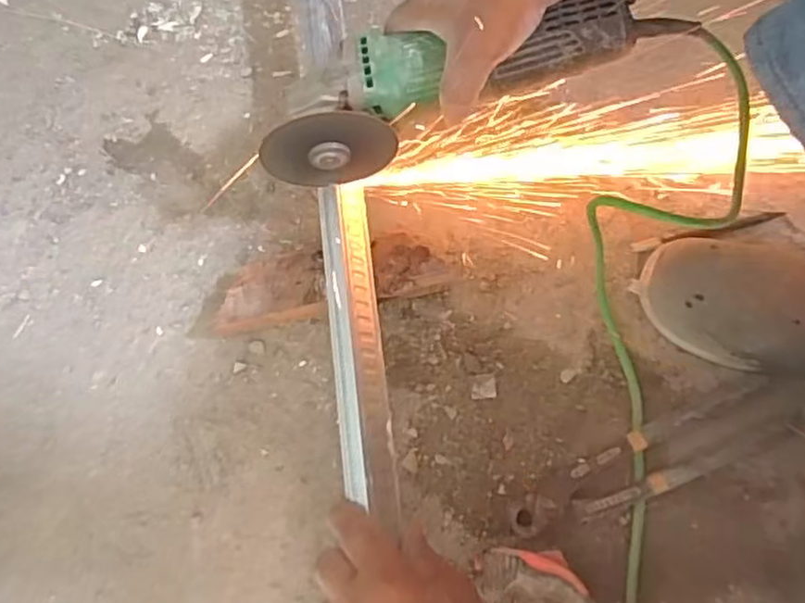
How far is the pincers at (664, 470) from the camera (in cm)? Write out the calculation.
Edge pixels: (512, 519), (802, 401)
Real span ~ 23.1 cm
Span in the image = sqrt((802 - 512)**2 + (519 - 401)**2) = 313 px
Focal length ~ 680 px
Depth = focal length * real span / span in the image = 680 * 23.1 / 313 = 50.2 cm
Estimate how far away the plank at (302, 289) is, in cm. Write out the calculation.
Edge pixels: (210, 321), (450, 270)
Real span ~ 20.4 cm
Span in the image = sqrt((450 - 210)**2 + (321 - 270)**2) = 245 px
Depth = focal length * real span / span in the image = 680 * 20.4 / 245 = 56.6 cm
